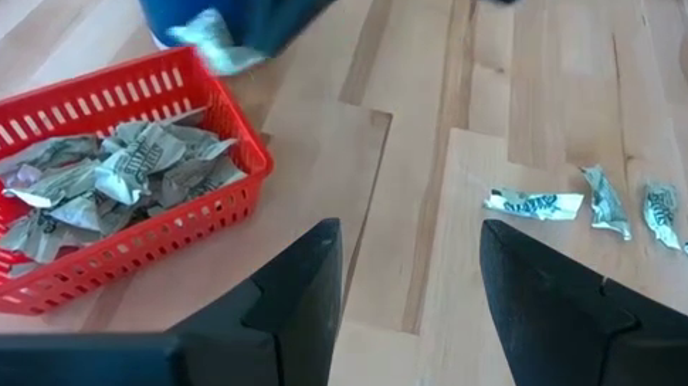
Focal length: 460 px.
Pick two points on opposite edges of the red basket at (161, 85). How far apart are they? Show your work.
Physical size ≈ 11.4 cm
Edge pixels: (55, 86), (114, 278)
Size in pixels = √((114 - 55)² + (278 - 86)²) = 201 px
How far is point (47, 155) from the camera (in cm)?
26.3
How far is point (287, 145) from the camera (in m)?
0.318
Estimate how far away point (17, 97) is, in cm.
24.8
